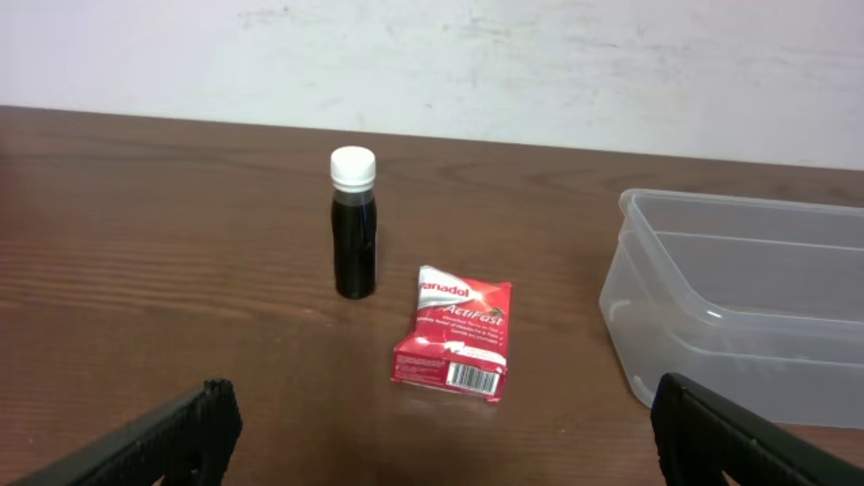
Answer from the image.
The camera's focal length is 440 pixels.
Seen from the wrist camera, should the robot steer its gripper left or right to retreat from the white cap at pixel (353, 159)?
Right
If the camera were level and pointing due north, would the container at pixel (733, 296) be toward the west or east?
East
